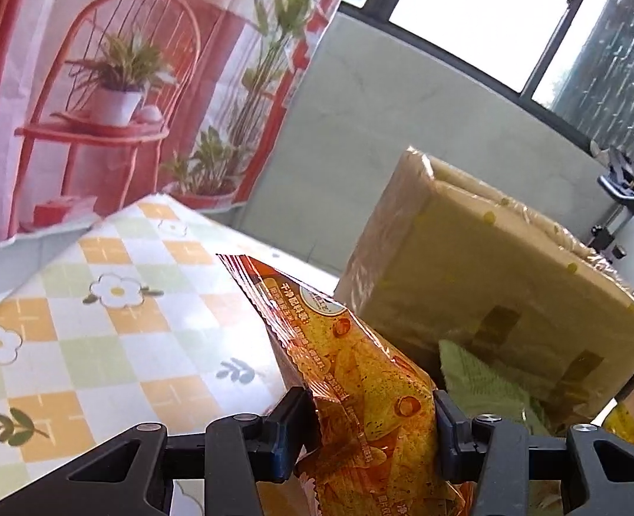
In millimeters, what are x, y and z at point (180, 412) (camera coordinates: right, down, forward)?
(-104, 112, 301)

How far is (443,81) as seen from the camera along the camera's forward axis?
1.541 meters

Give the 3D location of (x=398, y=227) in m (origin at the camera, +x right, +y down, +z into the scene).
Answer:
(0.064, -0.025, 0.343)

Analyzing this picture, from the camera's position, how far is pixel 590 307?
1.054 feet

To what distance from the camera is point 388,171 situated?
1690 millimetres

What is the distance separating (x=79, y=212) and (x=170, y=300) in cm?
70.5

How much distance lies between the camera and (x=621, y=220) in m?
1.267

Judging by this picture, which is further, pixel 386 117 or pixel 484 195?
pixel 386 117

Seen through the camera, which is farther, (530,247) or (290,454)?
(530,247)

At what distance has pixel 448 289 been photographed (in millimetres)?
331

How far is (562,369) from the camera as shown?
1.142 ft

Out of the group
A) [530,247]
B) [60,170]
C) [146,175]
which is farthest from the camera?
[146,175]

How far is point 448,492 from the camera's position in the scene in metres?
0.109

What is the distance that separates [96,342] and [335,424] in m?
0.271

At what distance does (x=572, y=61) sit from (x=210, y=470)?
6.848 ft

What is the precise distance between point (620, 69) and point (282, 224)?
67.43 inches

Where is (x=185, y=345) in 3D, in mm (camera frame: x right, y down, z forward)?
(-117, 75, 370)

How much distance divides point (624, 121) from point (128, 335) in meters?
2.161

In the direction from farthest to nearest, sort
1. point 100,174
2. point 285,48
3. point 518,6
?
point 518,6 → point 285,48 → point 100,174

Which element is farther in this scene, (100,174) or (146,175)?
(146,175)

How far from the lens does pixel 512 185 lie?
1658mm

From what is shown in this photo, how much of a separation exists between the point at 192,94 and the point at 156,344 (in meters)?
0.895

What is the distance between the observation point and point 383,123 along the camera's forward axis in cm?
162.2
